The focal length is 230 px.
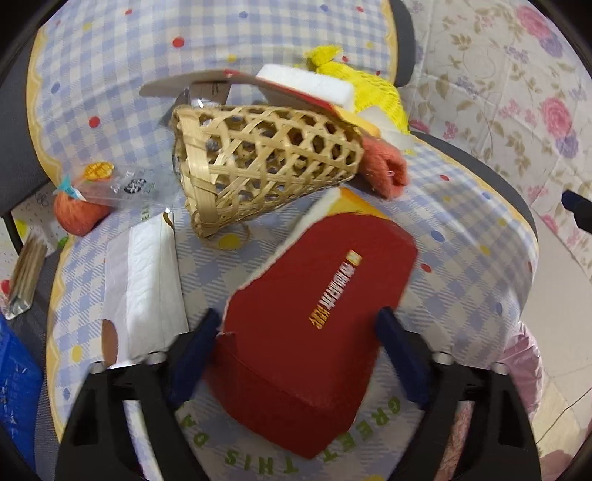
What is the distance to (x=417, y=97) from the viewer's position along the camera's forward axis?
1.580ft

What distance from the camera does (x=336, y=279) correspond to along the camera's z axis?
125 mm

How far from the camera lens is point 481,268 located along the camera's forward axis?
6.01 inches

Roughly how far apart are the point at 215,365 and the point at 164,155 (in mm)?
248

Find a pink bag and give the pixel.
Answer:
(525, 355)

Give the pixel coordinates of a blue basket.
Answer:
(15, 377)

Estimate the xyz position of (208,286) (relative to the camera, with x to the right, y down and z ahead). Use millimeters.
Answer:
(-54, 21, 130)

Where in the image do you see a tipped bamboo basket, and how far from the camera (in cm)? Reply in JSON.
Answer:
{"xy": [266, 155], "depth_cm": 11.7}

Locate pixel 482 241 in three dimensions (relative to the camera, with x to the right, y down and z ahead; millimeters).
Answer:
(188, -11, 176)

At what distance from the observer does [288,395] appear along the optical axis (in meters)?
0.085

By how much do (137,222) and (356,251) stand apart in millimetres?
199

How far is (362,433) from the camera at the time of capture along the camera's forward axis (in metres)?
0.078

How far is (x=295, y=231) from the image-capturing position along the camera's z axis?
0.500 ft

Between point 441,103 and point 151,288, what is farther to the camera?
point 441,103

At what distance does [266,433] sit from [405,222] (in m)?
0.180

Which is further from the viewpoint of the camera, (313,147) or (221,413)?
(313,147)

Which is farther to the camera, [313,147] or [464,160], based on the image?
[464,160]

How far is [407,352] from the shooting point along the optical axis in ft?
0.239

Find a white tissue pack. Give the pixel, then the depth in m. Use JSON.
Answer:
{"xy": [144, 289], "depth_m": 0.124}

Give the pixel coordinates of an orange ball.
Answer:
[81,211]

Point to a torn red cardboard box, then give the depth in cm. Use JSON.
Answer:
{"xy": [315, 296], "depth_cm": 11.8}

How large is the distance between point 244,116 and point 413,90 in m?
0.645

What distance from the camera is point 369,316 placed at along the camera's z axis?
0.369ft
